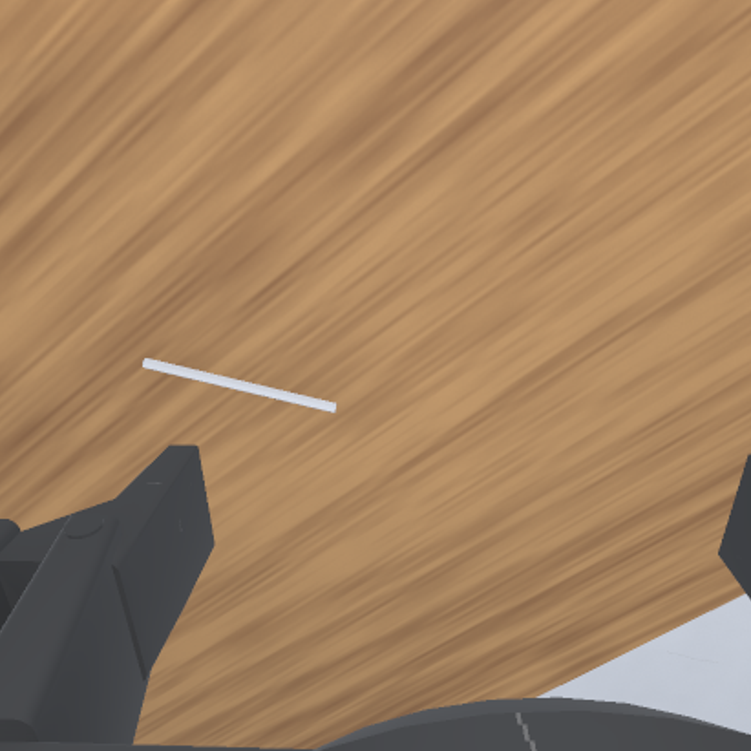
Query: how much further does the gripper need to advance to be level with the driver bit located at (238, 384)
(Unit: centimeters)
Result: about 9.5cm
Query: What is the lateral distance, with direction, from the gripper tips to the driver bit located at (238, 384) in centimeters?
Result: left 6.9cm
